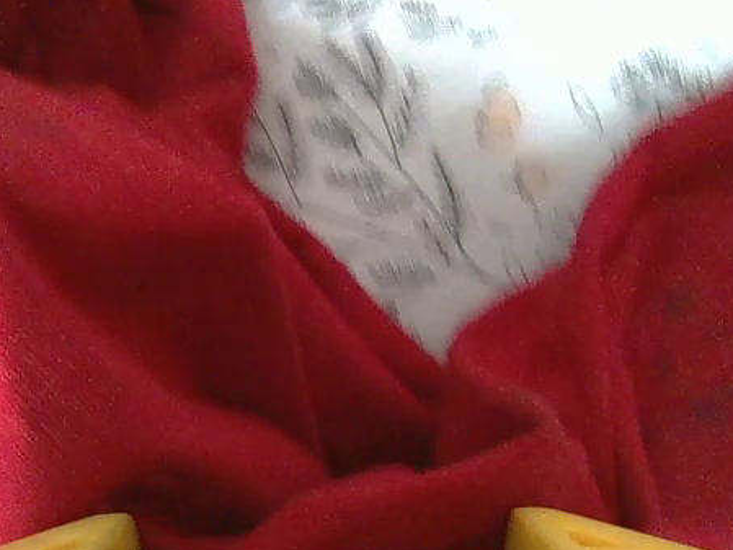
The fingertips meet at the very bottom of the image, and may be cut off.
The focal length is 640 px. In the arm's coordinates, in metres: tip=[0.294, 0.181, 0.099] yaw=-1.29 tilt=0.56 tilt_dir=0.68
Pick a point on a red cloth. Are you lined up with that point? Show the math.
Red cloth: pixel (57, 322)
Where the gripper would land: (323, 541)
Error right in the image ≈ -0.041 m
Error up in the image ≈ 0.033 m
Image right, in the arm's axes = (cos(yaw), sin(yaw)) = (cos(-1.29), sin(-1.29)) = (0.277, -0.961)
Image up, in the arm's axes = (-sin(yaw), cos(yaw)) = (0.961, 0.277)
Move = error right × image right + error up × image up = -0.041 × (0.277, -0.961) + 0.033 × (0.961, 0.277) = (0.020, 0.049) m
Goal = tip + move = (0.294, 0.181) + (0.020, 0.049) = (0.314, 0.230) m
Distance to move = √(0.020² + 0.049²) = 0.053 m
Lined up (within 0.02 m)? 0.053 ≥ 0.02, so no
